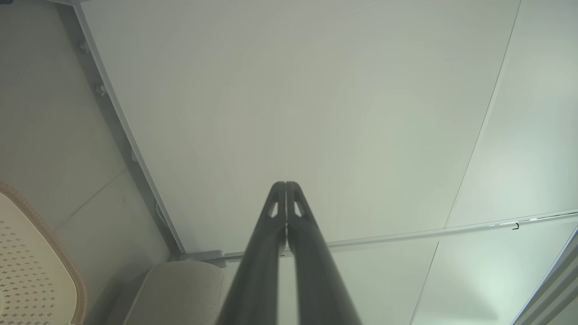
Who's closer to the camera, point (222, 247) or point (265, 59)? point (265, 59)
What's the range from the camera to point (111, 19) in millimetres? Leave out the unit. 531
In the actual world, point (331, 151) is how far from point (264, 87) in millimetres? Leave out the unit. 305
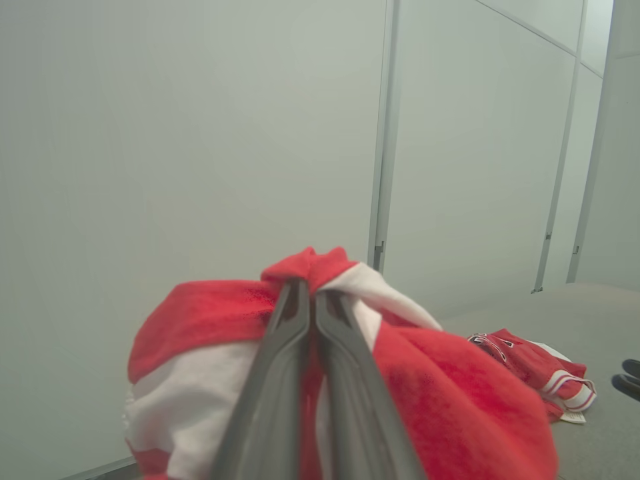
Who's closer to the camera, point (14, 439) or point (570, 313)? point (14, 439)
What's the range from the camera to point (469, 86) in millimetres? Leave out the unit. 1040
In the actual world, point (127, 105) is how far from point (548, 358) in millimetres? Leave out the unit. 819
